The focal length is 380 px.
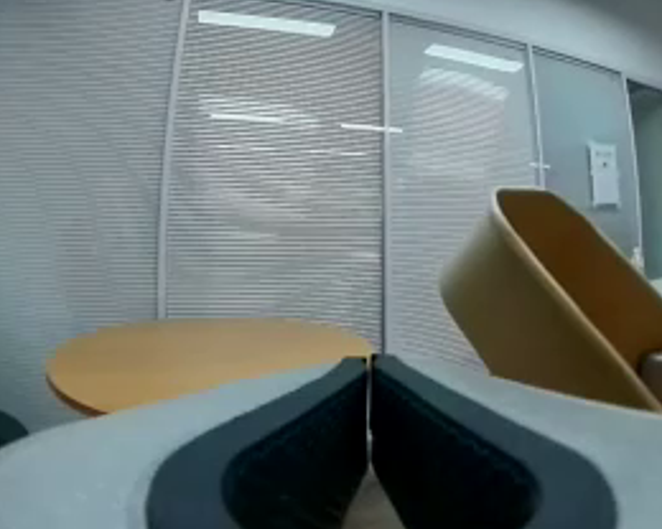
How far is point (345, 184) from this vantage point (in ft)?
6.365

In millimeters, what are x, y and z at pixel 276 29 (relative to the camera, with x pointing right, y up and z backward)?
(-320, 1216, -1768)

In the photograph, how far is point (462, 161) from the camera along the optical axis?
82.22 inches

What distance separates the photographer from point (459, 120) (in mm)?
2061

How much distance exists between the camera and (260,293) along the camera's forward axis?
1894 millimetres

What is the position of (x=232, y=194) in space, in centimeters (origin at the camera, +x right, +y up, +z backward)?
(-47.4, 32.4, -181.5)

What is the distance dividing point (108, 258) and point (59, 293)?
0.292m

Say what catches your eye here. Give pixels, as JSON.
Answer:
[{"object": "container", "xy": [586, 303]}]

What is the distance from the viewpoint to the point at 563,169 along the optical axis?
7.483 feet

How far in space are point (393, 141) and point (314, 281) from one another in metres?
0.855

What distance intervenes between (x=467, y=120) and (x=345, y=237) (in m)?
1.031

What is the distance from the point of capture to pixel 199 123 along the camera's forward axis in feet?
5.709

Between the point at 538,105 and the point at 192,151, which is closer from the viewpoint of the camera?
the point at 192,151

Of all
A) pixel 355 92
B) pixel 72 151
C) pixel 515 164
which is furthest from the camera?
pixel 515 164

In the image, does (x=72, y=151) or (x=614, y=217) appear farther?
(x=614, y=217)

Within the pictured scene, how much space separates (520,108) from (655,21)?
7.955 ft

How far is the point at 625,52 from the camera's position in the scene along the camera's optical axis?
7.921 feet

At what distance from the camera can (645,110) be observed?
9.385 ft
